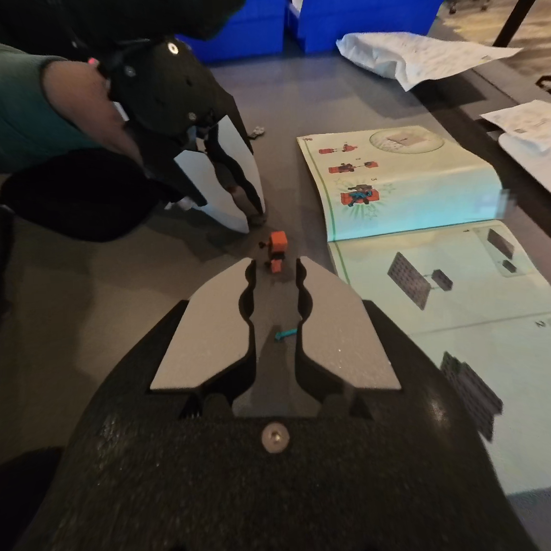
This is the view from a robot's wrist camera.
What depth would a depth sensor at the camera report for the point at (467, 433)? I'd estimate 54 mm.
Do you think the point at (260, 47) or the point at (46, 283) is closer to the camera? The closer one is the point at (46, 283).
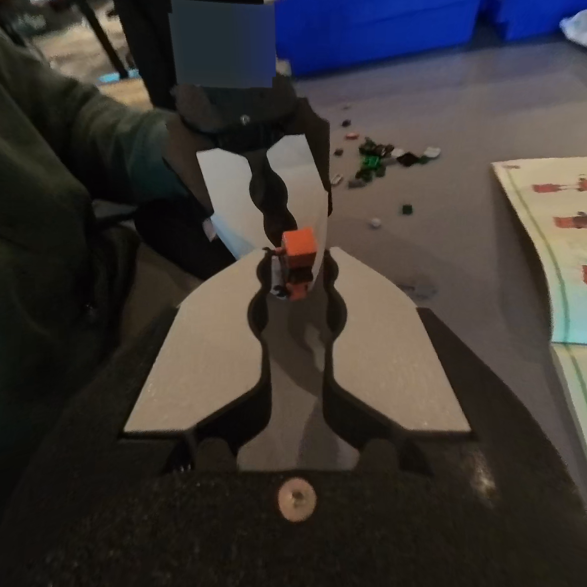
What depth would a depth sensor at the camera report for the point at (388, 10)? I'd estimate 411 mm.
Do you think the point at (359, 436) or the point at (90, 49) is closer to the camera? The closer one is the point at (359, 436).
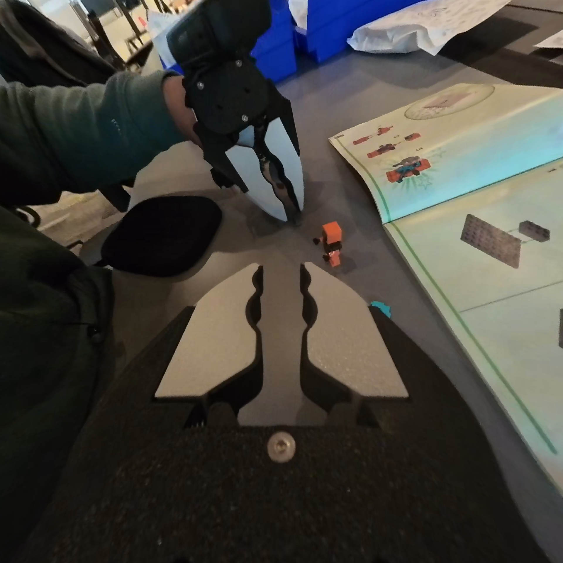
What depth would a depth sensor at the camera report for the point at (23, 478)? I'd estimate 183 mm.
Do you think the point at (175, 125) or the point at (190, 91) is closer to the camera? The closer one is the point at (190, 91).
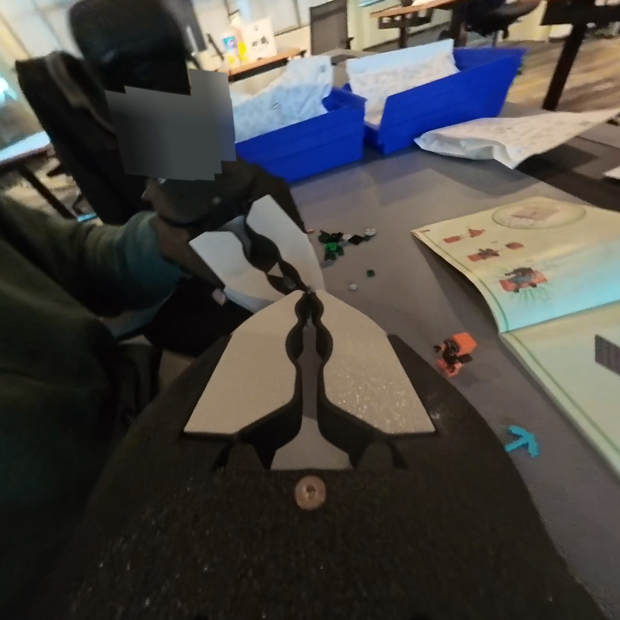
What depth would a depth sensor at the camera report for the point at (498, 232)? I'd estimate 304 mm.
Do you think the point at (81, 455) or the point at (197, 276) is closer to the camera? The closer one is the point at (197, 276).
